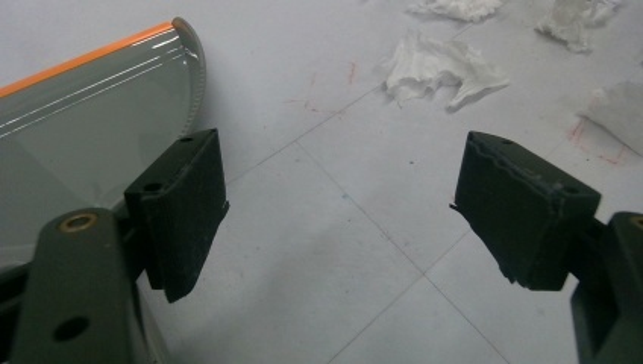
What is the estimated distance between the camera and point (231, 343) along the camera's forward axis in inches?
5.11

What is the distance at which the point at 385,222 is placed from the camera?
153 mm

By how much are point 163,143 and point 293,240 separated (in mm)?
92

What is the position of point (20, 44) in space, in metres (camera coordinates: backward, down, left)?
(-0.219, -0.092, 0.201)

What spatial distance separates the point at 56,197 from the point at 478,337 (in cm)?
20.5

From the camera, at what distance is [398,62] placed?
0.20 m

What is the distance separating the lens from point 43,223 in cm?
15.8

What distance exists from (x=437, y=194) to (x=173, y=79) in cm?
16.7

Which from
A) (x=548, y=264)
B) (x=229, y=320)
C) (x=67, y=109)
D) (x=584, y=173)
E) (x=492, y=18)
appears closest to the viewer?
(x=548, y=264)

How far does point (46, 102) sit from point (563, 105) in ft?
0.98

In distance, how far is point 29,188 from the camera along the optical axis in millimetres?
167

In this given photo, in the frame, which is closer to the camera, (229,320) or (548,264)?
(548,264)

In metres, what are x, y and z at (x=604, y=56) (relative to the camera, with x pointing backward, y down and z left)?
(-0.200, -0.076, -0.174)

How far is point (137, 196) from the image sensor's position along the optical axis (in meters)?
0.07

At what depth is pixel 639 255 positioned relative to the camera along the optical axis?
0.199 ft

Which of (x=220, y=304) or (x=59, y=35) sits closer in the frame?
(x=220, y=304)

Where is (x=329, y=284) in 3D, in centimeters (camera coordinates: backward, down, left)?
(-14.0, 4.4, -0.4)

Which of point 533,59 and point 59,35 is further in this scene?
point 59,35

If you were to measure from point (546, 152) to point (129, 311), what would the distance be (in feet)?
0.63

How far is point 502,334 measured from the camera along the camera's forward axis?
128 mm

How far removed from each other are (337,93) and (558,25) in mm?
152

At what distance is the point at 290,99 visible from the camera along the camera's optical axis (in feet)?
0.63

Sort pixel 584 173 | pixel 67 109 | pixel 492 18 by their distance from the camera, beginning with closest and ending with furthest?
pixel 584 173 → pixel 67 109 → pixel 492 18
